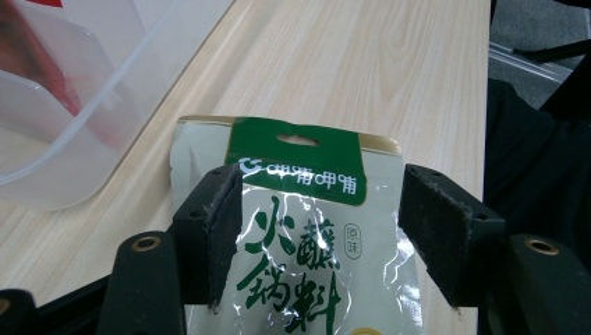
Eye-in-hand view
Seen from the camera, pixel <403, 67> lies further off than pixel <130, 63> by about 0.09 m.
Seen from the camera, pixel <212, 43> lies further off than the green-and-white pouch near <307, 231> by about 0.06 m.
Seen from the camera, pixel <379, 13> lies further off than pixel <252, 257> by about 0.10 m.
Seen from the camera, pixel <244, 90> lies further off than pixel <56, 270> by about 0.06 m.
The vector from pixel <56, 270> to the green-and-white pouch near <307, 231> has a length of 0.11 m.
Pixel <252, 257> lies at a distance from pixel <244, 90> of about 0.11 m.
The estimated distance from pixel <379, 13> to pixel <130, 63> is 0.19 m.
